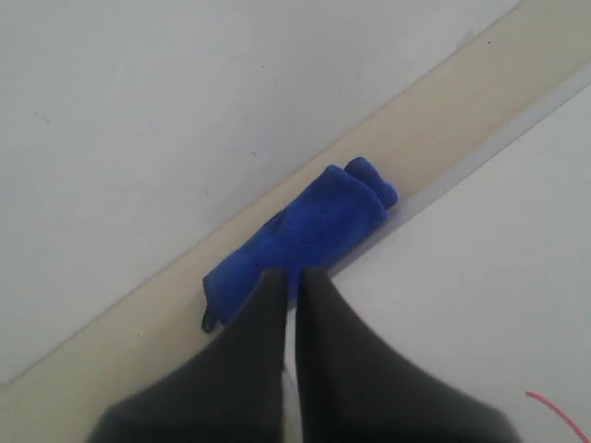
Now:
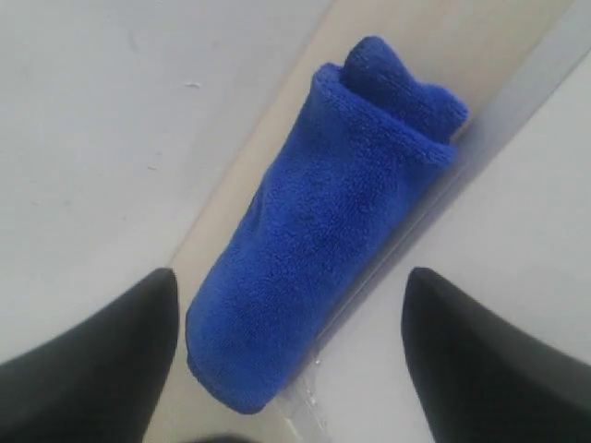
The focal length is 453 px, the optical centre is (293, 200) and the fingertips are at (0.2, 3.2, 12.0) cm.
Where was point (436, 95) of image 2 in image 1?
[388, 186]
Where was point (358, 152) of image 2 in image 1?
[351, 199]
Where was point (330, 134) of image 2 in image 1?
[336, 190]
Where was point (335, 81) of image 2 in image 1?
[342, 170]
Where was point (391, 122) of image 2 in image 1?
[369, 190]
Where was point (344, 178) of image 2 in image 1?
[341, 209]
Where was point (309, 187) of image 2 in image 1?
[319, 212]
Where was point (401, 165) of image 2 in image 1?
[369, 210]
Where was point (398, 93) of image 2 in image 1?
[373, 180]
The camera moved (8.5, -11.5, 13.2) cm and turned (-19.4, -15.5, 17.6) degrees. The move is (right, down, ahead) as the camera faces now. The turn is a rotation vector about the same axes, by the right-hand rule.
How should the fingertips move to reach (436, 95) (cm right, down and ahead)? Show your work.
In image 1: (388, 186)
Lens distortion: small
Corrected for the turn = (388, 186) rotated by (19.4, 15.5, -17.6) degrees = (504, -41)
Disparity in y = -41 − 95 = -136 px
Pixels from centre = -41 − 200 = -241 px
Depth = (focal length × move down − pixels from centre × move ahead) ÷ disparity = (453 × (-11.5) − (-241) × 13.2) ÷ (-136) = (-5209.5 − (-3181.2)) ÷ (-136) = -2028.3 ÷ (-136) = 14.9 cm
Right of the camera = (x − centre x) × depth ÷ focal length = (436 − 293) × 14.9 ÷ 453 = 4.7 cm
Down from the camera = (y − centre y) × depth ÷ focal length = (95 − 200) × 14.9 ÷ 453 = -3.5 cm
From the fingertips = (right, down, depth) − fingertips = (4.7, -3.5, 14.9) − (0.2, 3.2, 12.0) = (4.5, -6.7, 2.9) cm
Between the fingers? no
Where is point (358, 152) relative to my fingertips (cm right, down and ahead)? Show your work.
In image 1: (351, 199)
Lens distortion: small
Corrected for the turn = (351, 199) rotated by (19.4, 15.5, -17.6) degrees = (462, -7)
Disparity in y = -7 − 152 = -159 px
Pixels from centre = -7 − 200 = -207 px
Depth = (focal length × move down − pixels from centre × move ahead) ÷ disparity = (453 × (-11.5) − (-207) × 13.2) ÷ (-159) = (-5209.5 − (-2732.4)) ÷ (-159) = -2477.1 ÷ (-159) = 15.6 cm
Right of the camera = (x − centre x) × depth ÷ focal length = (358 − 293) × 15.6 ÷ 453 = 2.2 cm
Down from the camera = (y − centre y) × depth ÷ focal length = (152 − 200) × 15.6 ÷ 453 = -1.7 cm
From the fingertips = (right, down, depth) − fingertips = (2.2, -1.7, 15.6) − (0.2, 3.2, 12.0) = (2.0, -4.9, 3.6) cm
Between the fingers? no
